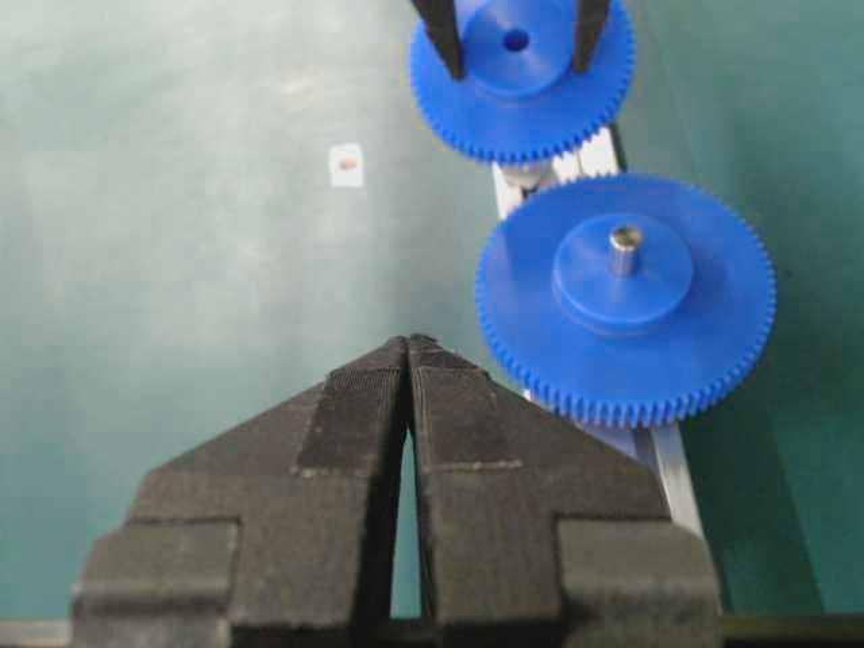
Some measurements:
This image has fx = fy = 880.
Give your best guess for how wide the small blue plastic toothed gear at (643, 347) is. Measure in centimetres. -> 11.6 cm
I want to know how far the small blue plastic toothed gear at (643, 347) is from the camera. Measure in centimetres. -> 33.4 cm
